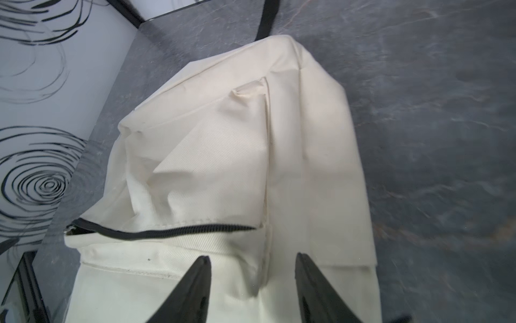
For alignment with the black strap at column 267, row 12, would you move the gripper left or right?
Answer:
Right, judging by the image.
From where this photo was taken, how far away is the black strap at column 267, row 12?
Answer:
Its depth is about 29.9 centimeters.
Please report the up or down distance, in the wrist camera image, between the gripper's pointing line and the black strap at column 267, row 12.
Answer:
I'd say 15.9 centimeters up.
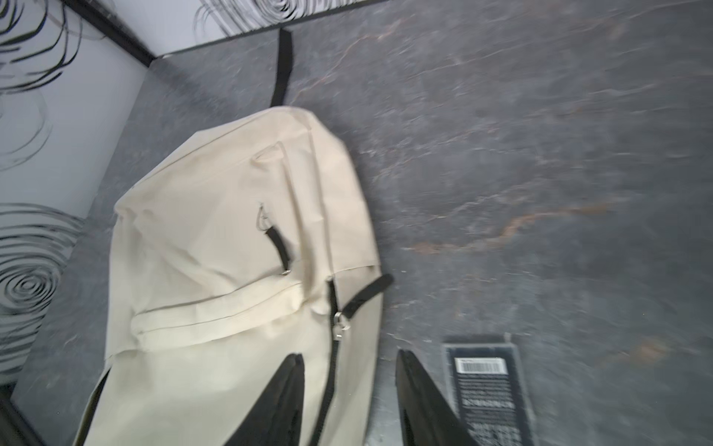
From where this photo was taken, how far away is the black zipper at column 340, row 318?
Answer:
Its depth is about 20.0 centimeters.
